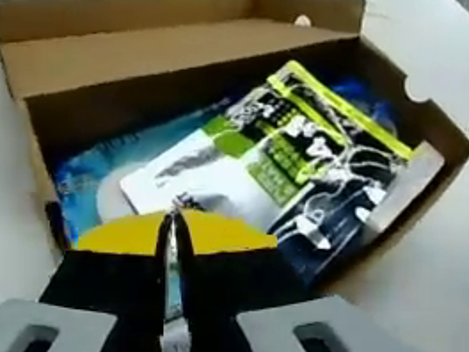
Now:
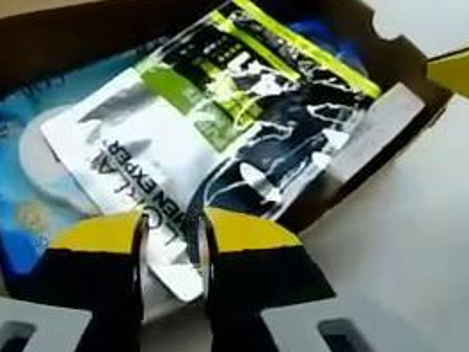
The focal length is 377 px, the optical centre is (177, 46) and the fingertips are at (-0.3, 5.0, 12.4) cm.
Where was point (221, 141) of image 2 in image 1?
[281, 197]
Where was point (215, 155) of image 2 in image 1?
[277, 210]
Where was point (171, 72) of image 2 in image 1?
[237, 134]
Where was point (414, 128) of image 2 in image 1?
[437, 182]
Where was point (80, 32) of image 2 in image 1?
[151, 91]
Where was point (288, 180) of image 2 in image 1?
[336, 231]
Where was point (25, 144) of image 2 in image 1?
[103, 197]
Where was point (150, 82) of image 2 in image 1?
[219, 144]
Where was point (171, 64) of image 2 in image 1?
[237, 128]
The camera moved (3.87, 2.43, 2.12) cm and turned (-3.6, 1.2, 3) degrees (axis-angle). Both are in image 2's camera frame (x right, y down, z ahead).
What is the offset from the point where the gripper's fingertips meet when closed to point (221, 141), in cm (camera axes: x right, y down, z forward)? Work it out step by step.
Match in image 1: (281, 197)
Lens distortion: too large to triangulate
Depth ≈ 18.7 cm
Right of the camera = (x − centre x) × depth ÷ focal length = (221 − 177) × 18.7 ÷ 377 = 2.2 cm
Down from the camera = (y − centre y) × depth ÷ focal length = (141 − 46) × 18.7 ÷ 377 = 4.7 cm
Offset = (right, down, depth) − fingertips = (2.2, 4.7, 18.7) − (-0.3, 5.0, 12.4) = (2.5, -0.3, 6.3) cm
Would closing now pinch that exact spot? no
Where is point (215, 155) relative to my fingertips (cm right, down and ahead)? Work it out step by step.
Match in image 1: (277, 210)
Lens distortion: too large to triangulate
Depth ≈ 18.2 cm
Right of the camera ≈ 1.9 cm
Down from the camera ≈ 5.4 cm
Offset = (right, down, depth) − fingertips = (1.9, 5.4, 18.2) − (-0.3, 5.0, 12.4) = (2.2, 0.4, 5.8) cm
Would closing now pinch that exact spot? no
